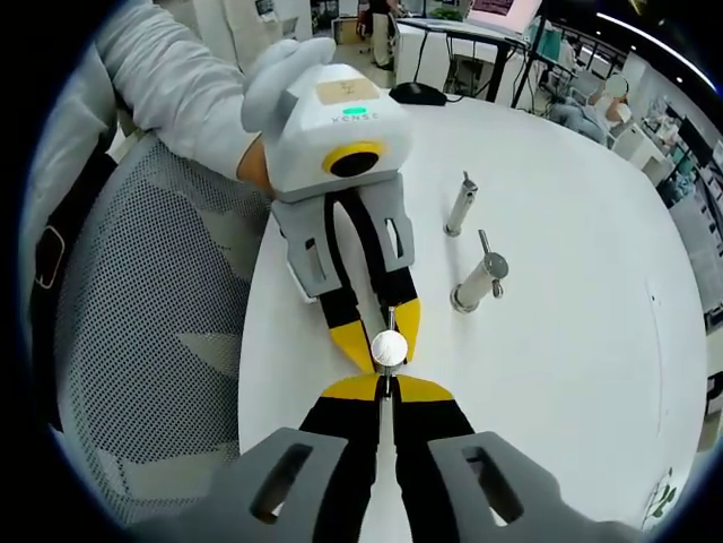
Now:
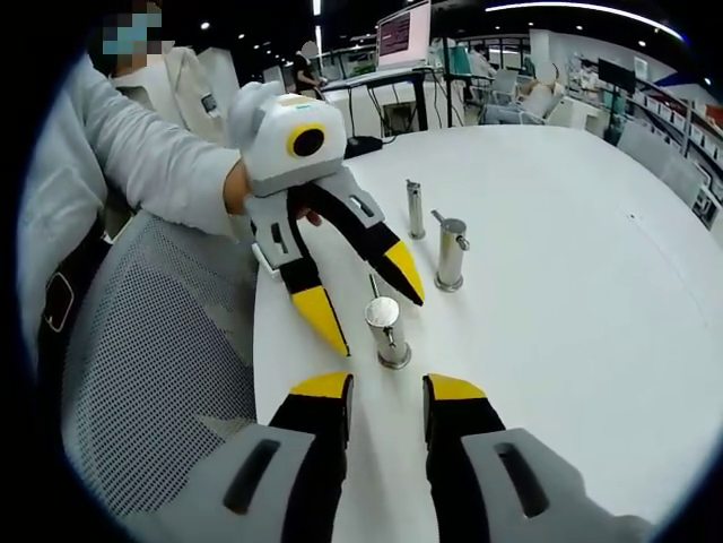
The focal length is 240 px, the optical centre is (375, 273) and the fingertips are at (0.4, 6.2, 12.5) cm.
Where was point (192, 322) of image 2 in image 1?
[190, 244]
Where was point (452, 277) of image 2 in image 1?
[469, 300]
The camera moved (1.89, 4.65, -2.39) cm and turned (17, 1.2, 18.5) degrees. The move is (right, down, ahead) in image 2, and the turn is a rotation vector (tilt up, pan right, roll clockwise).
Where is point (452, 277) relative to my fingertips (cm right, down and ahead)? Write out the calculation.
Match in image 1: (469, 300)
Lens distortion: small
With the camera's turn undone = (469, 300) rotated by (-17, -1.2, -18.5) degrees = (485, 341)
Shift in y = 341 - 277 = 64 px
Pixels from centre = 341 - 273 = 68 px
Depth = (focal length · move down - pixels from centre · move ahead) / shift = (240 · 4.65 - 68 · (-2.39)) / 64 = (1116 - (-162.52)) / 64 = 1278.52 / 64 = 20.0 cm
Right of the camera ≈ 6.6 cm
Down from the camera ≈ 0.3 cm
Offset = (right, down, depth) - fingertips = (6.6, 0.3, 20.0) - (0.4, 6.2, 12.5) = (6.2, -5.9, 7.5) cm
Would the fingertips close on that exact spot? no
